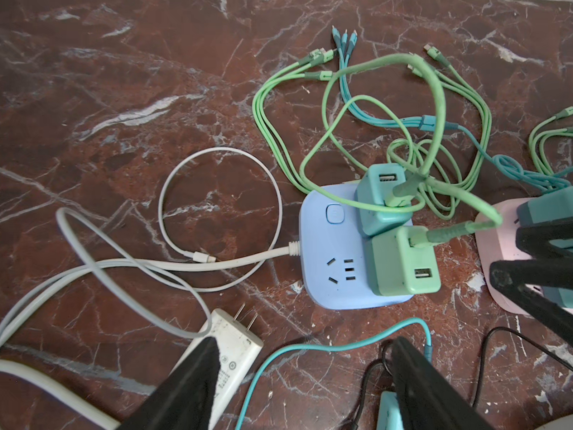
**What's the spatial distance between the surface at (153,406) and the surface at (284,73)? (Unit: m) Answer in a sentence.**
It comes to 0.294m.

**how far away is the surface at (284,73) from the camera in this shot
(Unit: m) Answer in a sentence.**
I'd estimate 0.280m.

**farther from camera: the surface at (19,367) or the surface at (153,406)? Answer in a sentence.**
The surface at (19,367) sits farther back.

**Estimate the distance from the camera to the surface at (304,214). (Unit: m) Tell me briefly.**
Roughly 0.203m.

